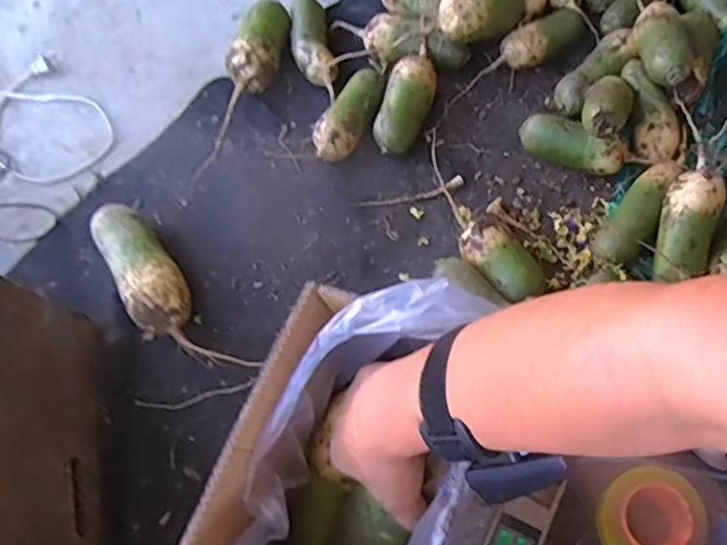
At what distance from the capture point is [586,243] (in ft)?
2.65

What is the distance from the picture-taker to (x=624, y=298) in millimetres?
240

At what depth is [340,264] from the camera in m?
0.88

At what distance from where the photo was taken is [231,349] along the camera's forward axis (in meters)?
0.85

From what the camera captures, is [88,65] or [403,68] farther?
[88,65]

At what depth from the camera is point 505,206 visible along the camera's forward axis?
2.813 ft

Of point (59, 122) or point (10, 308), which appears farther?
point (59, 122)

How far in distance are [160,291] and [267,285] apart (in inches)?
5.23

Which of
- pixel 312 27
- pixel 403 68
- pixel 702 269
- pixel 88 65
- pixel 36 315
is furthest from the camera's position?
pixel 88 65

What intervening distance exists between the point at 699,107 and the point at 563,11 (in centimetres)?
25.6

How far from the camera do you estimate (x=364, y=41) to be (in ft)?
3.16

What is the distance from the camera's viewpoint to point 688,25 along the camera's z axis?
81.1 cm

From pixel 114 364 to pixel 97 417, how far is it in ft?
0.23

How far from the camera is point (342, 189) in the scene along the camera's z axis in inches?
36.18

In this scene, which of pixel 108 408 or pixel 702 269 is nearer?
pixel 702 269

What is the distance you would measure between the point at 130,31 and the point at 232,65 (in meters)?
0.27

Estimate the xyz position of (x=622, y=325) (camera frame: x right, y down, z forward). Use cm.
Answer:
(10.5, 2.1, 22.7)

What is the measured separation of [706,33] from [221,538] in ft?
2.97

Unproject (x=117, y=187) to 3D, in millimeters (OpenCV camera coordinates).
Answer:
(-349, -123, 989)

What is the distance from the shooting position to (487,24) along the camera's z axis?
34.41 inches

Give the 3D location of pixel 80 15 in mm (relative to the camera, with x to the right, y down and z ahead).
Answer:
(-453, -425, 1144)

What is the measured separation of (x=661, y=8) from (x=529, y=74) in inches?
8.53

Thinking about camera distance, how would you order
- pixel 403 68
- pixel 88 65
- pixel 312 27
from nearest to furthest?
pixel 403 68 → pixel 312 27 → pixel 88 65
